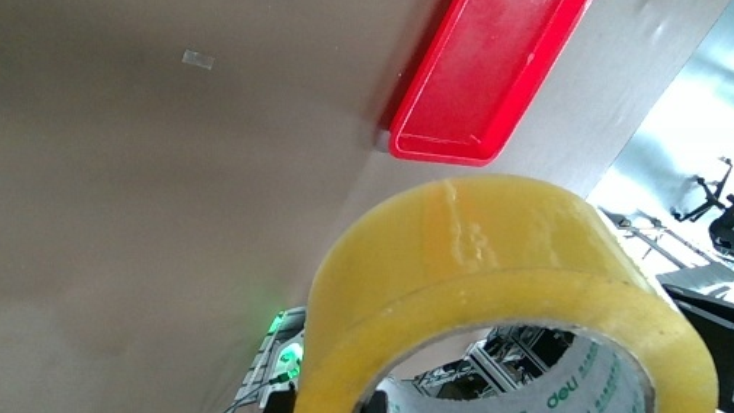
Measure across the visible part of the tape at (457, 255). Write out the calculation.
Physical size ≈ 9.7 cm
Edges: (305, 348), (706, 352)
Size in the image = √((706 − 305)² + (352 − 348)²) = 401 px
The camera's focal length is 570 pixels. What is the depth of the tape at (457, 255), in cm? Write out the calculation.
Distance from the camera = focal length × physical size ÷ size in the image = 570 × 9.7 ÷ 401 = 13.8 cm
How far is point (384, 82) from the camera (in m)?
0.72
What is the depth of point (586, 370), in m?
0.18
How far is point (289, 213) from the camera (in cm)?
76.8
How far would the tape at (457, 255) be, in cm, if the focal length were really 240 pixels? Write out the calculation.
Distance from the camera = focal length × physical size ÷ size in the image = 240 × 9.7 ÷ 401 = 5.8 cm
